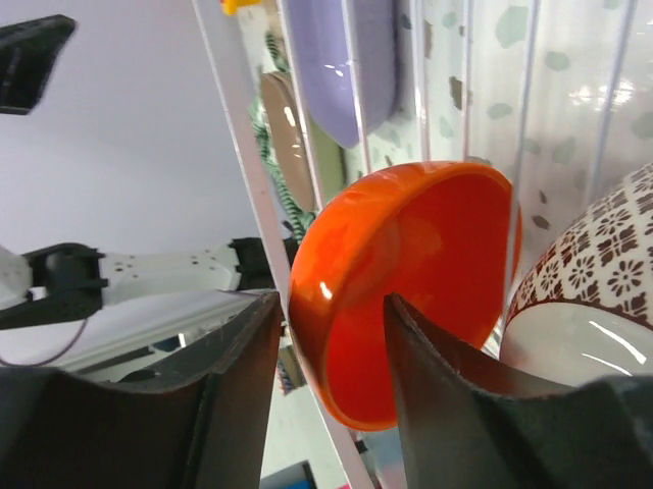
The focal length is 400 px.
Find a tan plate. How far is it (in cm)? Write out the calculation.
Position in the image: (270, 80)
Endpoints: (272, 74), (303, 209)
Span in the image = √((303 - 272)² + (209 - 74)²) = 139 px
True span ≈ 14.9 cm
Distance = focal length · true span / span in the image = 400 · 14.9 / 139 = 42.9 cm
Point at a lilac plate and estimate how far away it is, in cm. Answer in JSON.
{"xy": [316, 19], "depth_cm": 32.8}
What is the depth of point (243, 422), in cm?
9.5
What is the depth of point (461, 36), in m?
0.19
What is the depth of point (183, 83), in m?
0.78
